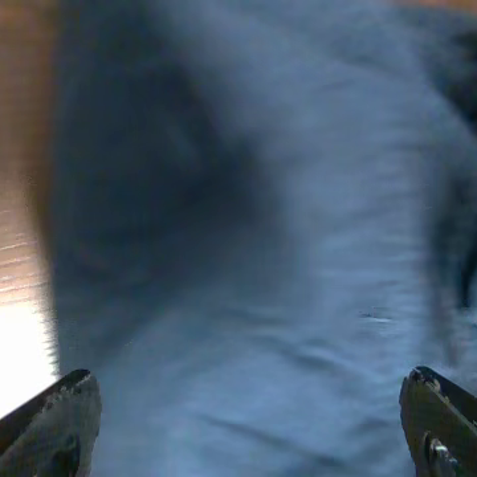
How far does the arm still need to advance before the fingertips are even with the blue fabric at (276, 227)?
Still 12.3 centimeters.
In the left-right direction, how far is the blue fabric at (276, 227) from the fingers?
1.2 centimeters right, roughly.
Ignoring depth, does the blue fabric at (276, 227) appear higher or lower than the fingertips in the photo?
The blue fabric at (276, 227) is higher in the photo.
